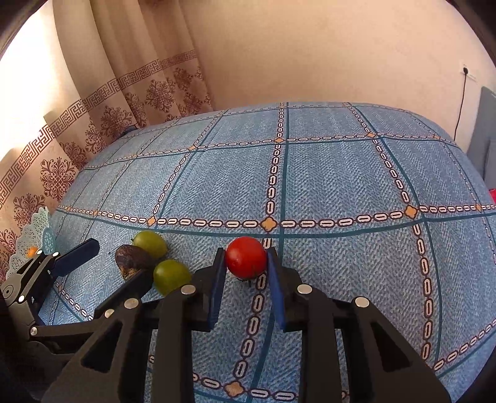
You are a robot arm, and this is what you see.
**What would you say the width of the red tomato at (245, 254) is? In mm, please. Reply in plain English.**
Edge to edge, the red tomato at (245, 254) spans 25 mm.

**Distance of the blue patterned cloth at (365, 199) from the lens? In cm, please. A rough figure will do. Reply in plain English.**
The depth of the blue patterned cloth at (365, 199) is 14 cm.

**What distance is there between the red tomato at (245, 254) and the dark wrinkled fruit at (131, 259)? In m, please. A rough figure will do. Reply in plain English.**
The real-world distance between the red tomato at (245, 254) and the dark wrinkled fruit at (131, 259) is approximately 0.09 m.

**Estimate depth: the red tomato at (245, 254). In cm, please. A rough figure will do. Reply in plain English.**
The red tomato at (245, 254) is at a depth of 11 cm.

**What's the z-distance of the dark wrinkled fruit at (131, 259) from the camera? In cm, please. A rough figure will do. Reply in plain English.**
The distance between the lens and the dark wrinkled fruit at (131, 259) is 12 cm.

